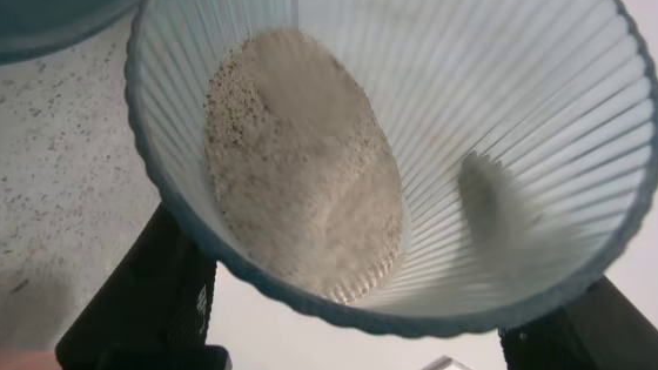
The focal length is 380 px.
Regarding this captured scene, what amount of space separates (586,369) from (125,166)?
0.28m

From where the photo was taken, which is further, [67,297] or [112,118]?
[67,297]

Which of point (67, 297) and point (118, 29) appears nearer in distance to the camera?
point (118, 29)

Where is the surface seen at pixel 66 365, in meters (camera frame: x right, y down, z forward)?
(-0.044, 0.030, 0.062)

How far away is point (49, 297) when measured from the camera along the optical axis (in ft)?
0.86

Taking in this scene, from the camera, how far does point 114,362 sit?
0.203ft

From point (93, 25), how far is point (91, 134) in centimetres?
15.7

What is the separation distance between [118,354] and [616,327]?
0.09m

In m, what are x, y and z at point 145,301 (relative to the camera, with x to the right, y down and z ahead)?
(-0.035, 0.022, 0.072)

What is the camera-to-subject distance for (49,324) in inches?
11.01

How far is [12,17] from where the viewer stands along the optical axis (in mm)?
74

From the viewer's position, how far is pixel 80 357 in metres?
0.06

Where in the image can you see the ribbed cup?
(413, 143)

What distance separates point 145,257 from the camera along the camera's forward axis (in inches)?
3.12

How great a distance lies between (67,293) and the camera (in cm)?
28.2

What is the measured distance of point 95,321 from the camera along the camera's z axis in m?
0.07

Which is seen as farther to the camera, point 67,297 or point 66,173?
point 67,297
